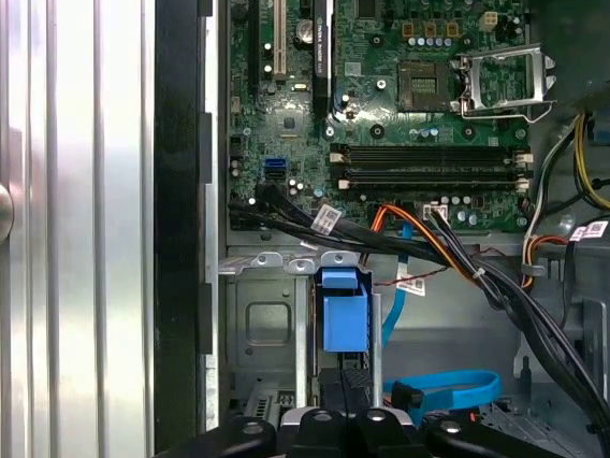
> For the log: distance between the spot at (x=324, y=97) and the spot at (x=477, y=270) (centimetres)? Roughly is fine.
It's about 16cm.
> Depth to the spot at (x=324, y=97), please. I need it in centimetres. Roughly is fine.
The depth is 28cm.
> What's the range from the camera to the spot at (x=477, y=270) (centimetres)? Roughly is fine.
Estimated at 29cm.
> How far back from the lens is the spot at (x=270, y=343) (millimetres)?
The camera is 358mm from the spot at (x=270, y=343).
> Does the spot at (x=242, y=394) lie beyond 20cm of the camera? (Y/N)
Y
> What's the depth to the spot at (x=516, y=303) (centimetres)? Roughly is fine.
28cm, roughly.
